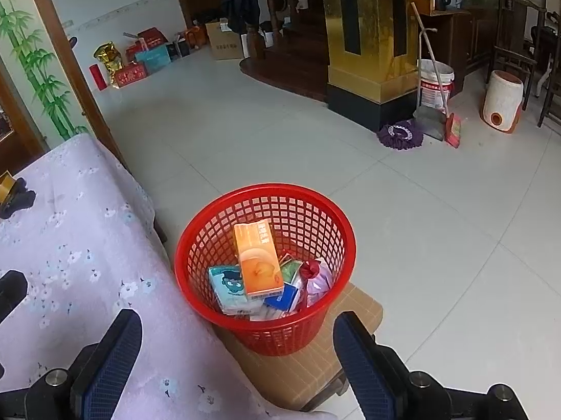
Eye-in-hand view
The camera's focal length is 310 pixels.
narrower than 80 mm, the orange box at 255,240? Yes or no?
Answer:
yes
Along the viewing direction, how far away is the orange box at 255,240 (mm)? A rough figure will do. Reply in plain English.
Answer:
Roughly 402 mm from the viewpoint.
